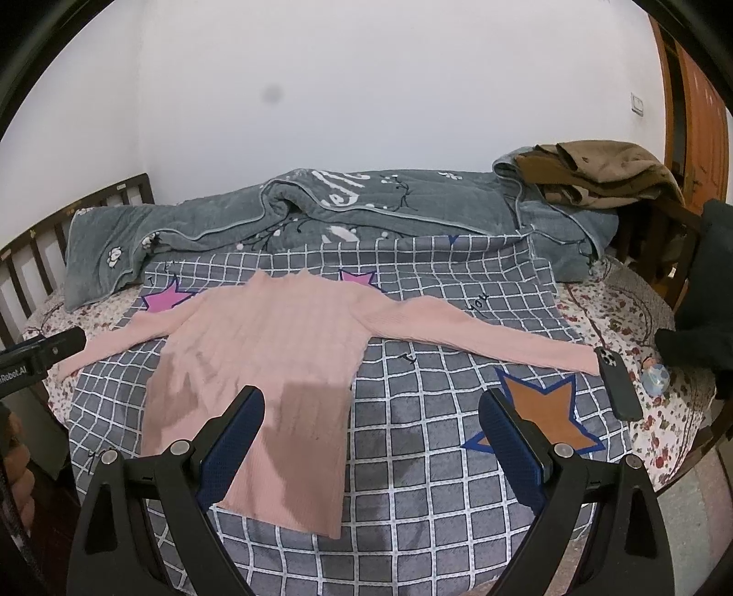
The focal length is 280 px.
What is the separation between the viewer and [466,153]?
0.855 meters

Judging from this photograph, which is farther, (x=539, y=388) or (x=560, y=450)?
(x=539, y=388)

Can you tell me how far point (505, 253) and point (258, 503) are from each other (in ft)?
2.212

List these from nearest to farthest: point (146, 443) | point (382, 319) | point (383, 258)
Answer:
1. point (146, 443)
2. point (382, 319)
3. point (383, 258)

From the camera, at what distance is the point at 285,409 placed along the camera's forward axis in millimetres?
315

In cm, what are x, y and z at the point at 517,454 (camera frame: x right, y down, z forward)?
(4.6, 4.5, 7.3)

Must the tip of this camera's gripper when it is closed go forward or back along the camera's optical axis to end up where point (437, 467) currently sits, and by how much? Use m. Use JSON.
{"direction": "forward", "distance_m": 0.141}

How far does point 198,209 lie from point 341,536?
0.888 metres

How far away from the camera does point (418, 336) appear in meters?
0.421

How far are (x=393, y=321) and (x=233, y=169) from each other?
3.168 feet

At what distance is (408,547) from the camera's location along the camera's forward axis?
21.8cm

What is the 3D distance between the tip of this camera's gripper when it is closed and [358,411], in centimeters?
21.0

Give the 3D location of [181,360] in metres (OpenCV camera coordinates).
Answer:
(-0.303, 0.076, 0.369)

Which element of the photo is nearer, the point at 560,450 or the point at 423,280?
the point at 560,450

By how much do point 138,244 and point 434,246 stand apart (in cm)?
81.2

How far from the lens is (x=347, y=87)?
29.70 inches

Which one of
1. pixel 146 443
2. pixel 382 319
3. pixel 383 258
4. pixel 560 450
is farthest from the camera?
pixel 383 258

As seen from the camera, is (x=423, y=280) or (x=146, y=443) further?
(x=423, y=280)

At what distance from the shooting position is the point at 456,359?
388mm

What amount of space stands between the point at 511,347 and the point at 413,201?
452 mm

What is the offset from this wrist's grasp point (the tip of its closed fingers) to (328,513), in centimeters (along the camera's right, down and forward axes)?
(-4.6, 17.1, 10.8)

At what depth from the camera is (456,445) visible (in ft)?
0.931

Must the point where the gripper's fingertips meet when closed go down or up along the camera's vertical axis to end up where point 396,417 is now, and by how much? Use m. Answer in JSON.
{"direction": "down", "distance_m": 0.086}

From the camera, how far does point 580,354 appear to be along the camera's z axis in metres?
0.360

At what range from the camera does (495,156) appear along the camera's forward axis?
2.778 feet

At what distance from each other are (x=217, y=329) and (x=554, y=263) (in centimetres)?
73.2

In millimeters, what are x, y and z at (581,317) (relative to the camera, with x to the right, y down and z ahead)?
(432, 10, 469)
